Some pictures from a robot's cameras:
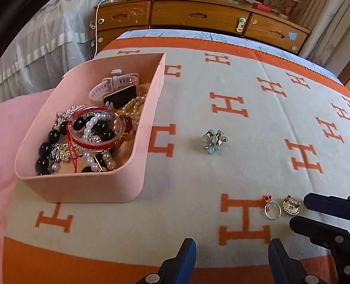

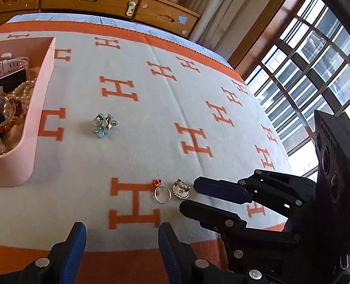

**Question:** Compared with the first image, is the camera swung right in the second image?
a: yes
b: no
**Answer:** a

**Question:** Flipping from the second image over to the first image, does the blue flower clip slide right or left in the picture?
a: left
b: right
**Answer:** b

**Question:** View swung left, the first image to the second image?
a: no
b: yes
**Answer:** a

